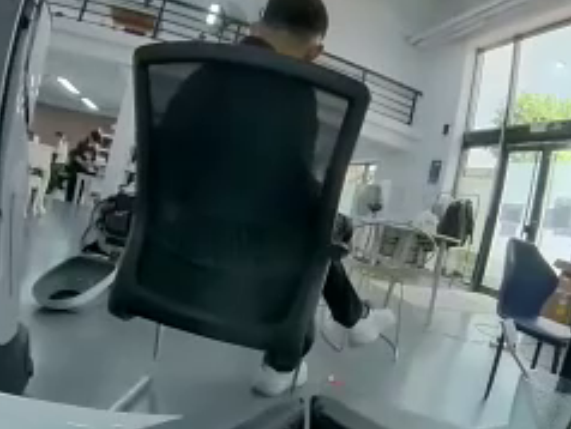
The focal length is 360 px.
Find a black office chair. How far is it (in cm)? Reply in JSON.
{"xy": [238, 204], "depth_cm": 76.9}
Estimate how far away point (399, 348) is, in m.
2.27
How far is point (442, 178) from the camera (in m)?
6.04
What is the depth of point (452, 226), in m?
5.29
